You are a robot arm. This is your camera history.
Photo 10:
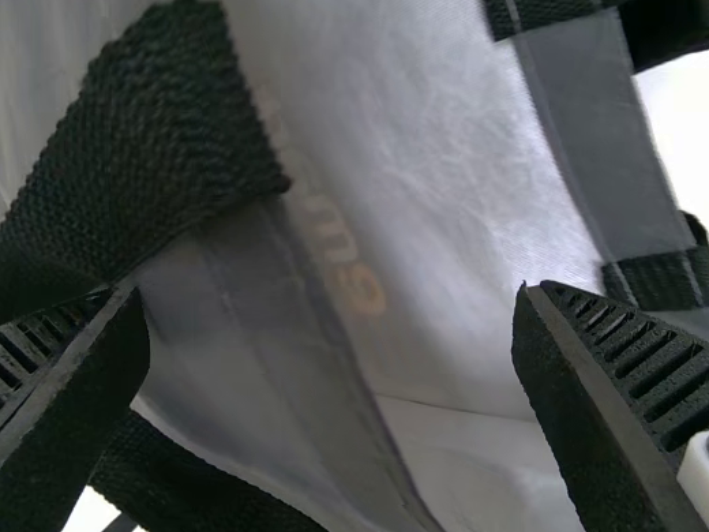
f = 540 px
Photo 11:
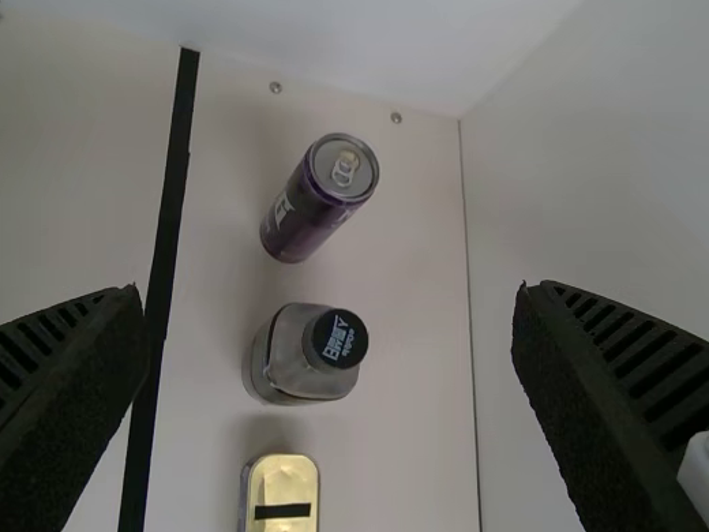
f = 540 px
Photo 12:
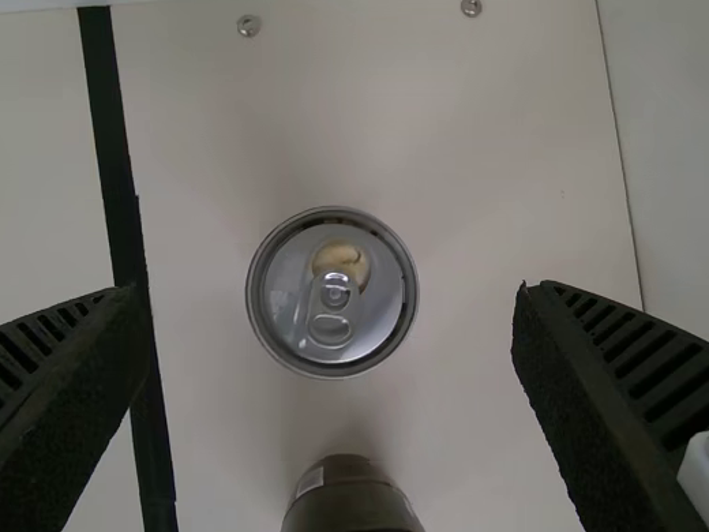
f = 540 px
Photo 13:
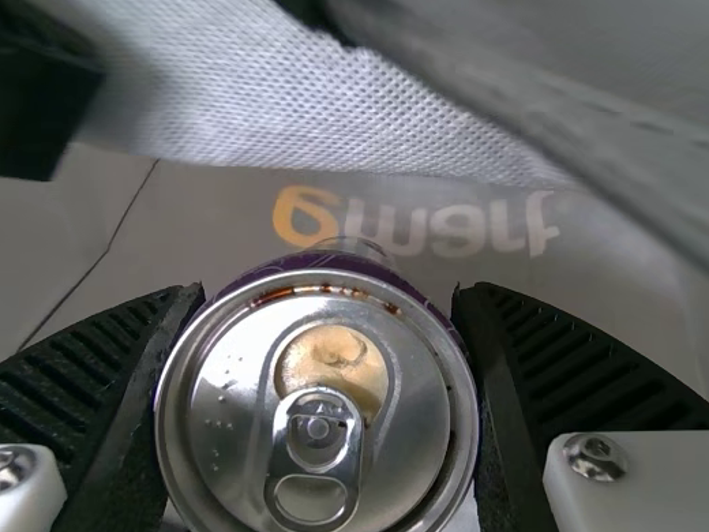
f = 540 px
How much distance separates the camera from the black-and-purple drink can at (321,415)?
87 mm.
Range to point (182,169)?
299 mm.
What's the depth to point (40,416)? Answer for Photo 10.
75 mm.
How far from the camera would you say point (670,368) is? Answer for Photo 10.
80 mm.
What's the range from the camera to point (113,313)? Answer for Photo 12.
100 mm.
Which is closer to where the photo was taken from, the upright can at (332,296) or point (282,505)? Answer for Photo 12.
The upright can at (332,296).
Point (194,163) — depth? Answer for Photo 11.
506 mm.
